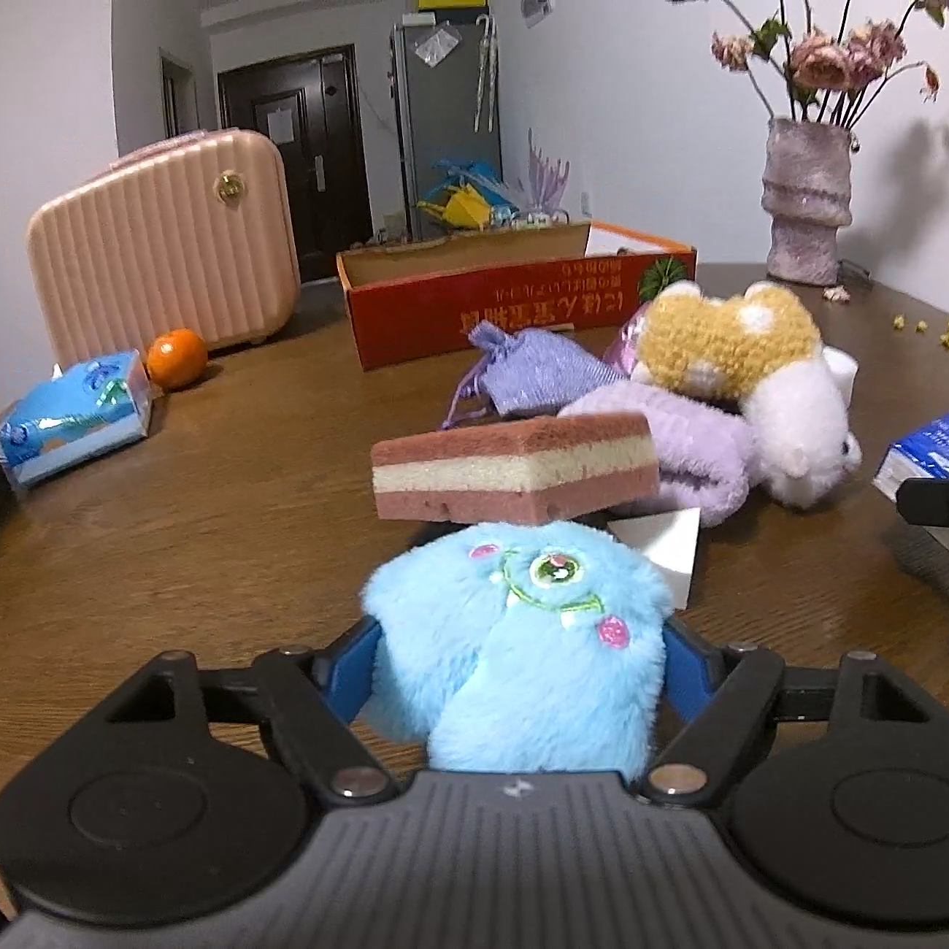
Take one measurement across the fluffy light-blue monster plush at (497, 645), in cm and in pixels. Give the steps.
Physical size: about 7.1 cm
Endpoints: (378, 641), (666, 653)
Size in the image = sqrt((666 - 378)^2 + (653 - 641)^2) = 288 px
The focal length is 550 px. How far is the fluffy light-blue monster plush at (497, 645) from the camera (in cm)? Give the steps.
Depth = focal length * physical size / size in the image = 550 * 7.1 / 288 = 13.6 cm
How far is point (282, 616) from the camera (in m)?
0.209
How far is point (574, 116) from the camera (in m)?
1.691
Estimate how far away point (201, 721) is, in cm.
7.0
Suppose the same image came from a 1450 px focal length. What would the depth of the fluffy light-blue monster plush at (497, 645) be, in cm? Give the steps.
Depth = focal length * physical size / size in the image = 1450 * 7.1 / 288 = 35.7 cm
